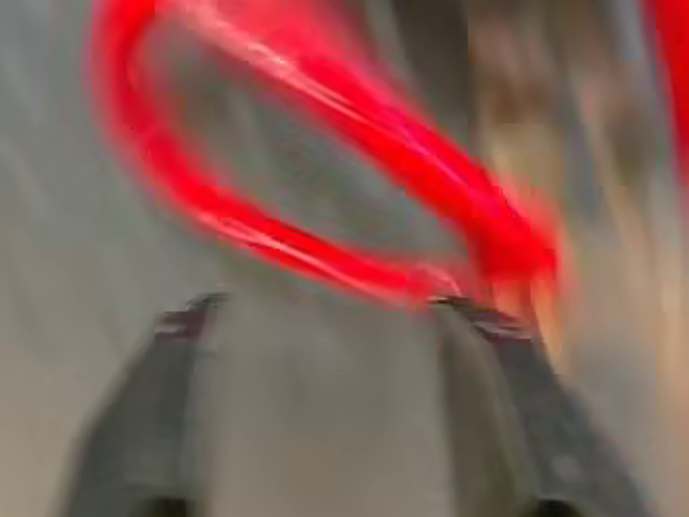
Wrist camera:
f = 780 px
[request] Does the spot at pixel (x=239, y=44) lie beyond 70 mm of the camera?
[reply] Yes.
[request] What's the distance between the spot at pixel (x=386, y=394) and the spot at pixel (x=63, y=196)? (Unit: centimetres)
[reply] Straight line: 10.3 cm.
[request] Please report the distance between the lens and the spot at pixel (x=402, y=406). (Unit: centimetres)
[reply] It's about 22.2 cm away.
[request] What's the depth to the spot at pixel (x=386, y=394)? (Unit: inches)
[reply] I'd estimate 8.6 in.
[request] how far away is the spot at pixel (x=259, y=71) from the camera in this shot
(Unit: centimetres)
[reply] Estimated at 15.3 cm.
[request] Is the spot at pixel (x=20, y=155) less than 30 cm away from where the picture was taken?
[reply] Yes.
